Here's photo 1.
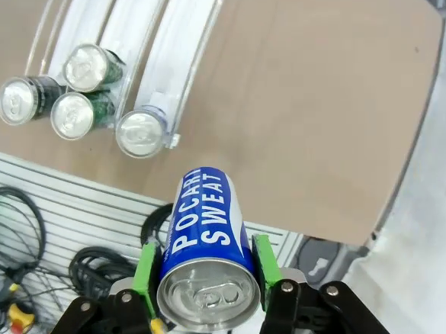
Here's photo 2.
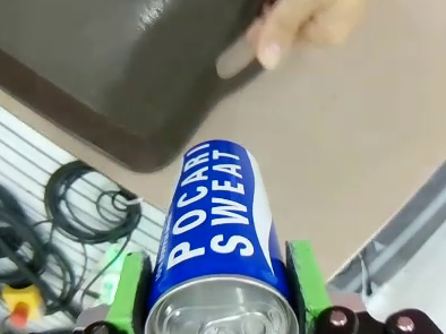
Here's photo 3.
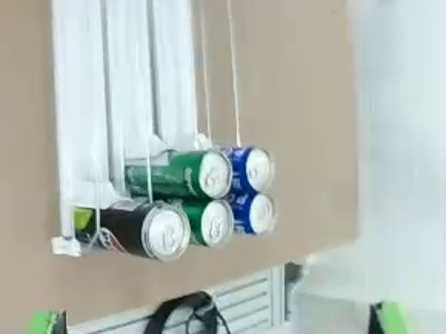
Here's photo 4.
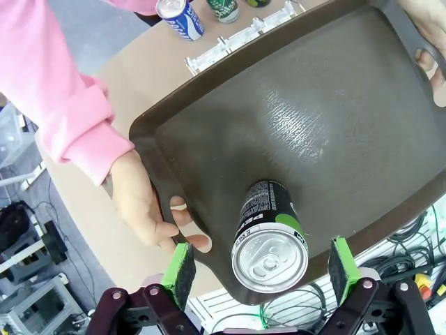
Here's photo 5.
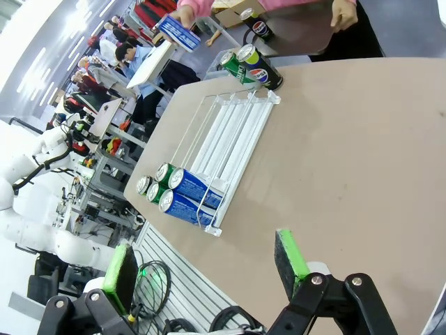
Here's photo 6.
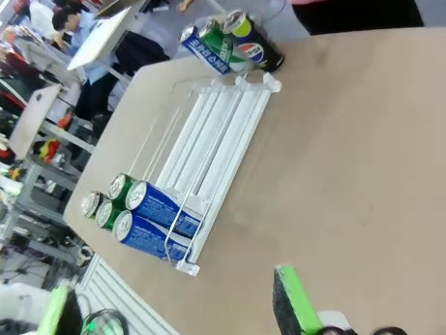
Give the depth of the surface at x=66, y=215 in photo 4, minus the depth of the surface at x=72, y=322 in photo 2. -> 842mm.
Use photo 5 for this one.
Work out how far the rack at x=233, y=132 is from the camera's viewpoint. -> 700mm.
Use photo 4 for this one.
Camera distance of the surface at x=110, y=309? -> 88mm.
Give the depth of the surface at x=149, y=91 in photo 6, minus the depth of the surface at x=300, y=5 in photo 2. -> 816mm.
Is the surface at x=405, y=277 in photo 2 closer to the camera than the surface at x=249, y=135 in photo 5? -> Nope.
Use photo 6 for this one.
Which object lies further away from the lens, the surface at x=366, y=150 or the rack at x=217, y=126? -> The rack at x=217, y=126.
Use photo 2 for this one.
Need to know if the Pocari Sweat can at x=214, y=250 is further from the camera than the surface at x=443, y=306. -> Nope.
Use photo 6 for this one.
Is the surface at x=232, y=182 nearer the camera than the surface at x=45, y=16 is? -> Yep.
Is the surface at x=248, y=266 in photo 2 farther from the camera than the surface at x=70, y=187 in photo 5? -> Nope.
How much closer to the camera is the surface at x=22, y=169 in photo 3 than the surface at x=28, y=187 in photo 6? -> 1717mm.
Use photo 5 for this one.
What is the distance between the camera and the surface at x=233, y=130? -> 701mm.
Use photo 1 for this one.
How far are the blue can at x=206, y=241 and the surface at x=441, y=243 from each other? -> 1629mm.
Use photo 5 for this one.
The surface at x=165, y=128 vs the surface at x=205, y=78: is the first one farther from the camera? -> Nope.
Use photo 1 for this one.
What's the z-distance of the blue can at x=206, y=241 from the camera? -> 121mm.
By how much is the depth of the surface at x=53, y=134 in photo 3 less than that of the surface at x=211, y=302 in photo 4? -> 150mm.
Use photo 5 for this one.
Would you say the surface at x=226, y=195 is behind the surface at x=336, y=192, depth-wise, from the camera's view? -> Yep.
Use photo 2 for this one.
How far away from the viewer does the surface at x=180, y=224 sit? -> 148mm.
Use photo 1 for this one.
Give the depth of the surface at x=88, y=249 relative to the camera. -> 601mm.
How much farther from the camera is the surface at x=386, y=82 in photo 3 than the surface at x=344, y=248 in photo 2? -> 1437mm.
